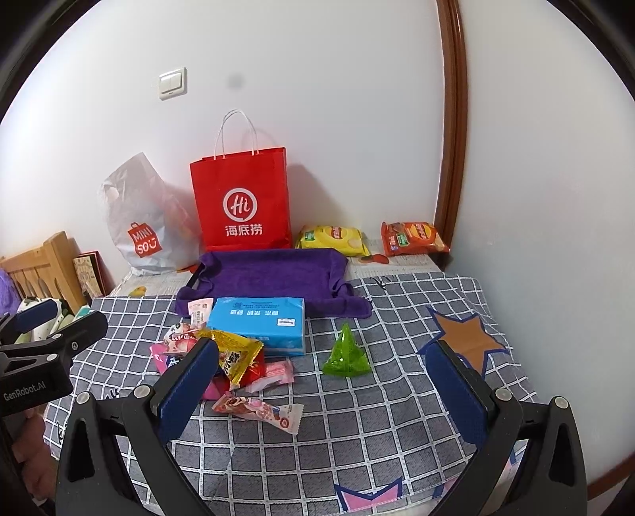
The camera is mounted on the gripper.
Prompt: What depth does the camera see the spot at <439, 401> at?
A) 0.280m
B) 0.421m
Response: A

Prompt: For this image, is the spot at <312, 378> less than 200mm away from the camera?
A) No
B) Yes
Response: A

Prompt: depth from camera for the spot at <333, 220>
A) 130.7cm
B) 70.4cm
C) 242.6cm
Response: B

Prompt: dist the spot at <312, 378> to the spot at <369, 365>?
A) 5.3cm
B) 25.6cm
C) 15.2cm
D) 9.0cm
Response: D

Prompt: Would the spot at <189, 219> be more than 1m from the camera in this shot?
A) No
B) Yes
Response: A

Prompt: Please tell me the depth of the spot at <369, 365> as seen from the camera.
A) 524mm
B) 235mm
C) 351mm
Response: C

